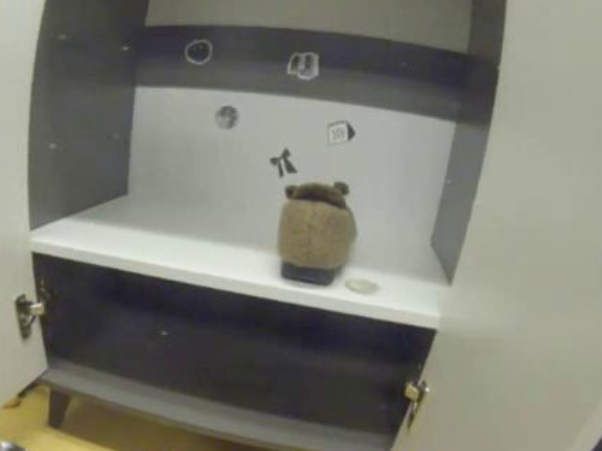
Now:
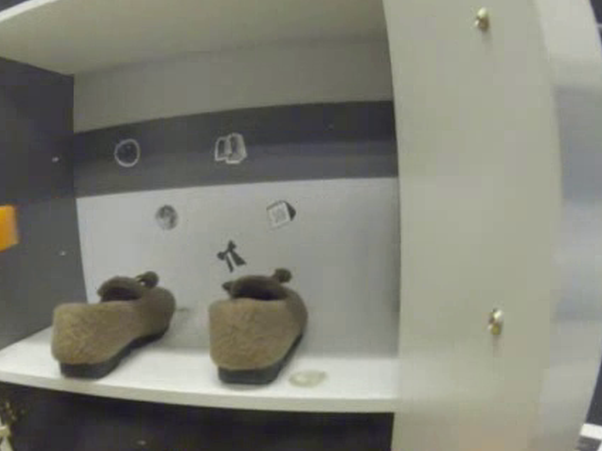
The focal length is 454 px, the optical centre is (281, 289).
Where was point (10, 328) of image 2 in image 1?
[57, 202]
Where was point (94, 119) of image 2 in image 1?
[168, 16]
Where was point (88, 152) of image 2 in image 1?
[158, 45]
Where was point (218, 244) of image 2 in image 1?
[274, 150]
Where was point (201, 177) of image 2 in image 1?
[269, 87]
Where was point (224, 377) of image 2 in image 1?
[285, 273]
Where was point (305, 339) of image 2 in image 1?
[352, 250]
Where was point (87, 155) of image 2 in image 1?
[156, 48]
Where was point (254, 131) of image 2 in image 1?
[329, 54]
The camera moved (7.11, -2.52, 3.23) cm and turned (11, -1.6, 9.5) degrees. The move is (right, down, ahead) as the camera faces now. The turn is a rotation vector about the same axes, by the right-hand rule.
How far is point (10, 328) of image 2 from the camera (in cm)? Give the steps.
In image 1: (57, 202)
Lens distortion: too large to triangulate
Estimated depth ~ 51.6 cm
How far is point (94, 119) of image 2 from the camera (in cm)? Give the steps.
In image 1: (168, 16)
Lens distortion: too large to triangulate
Estimated depth ~ 64.2 cm
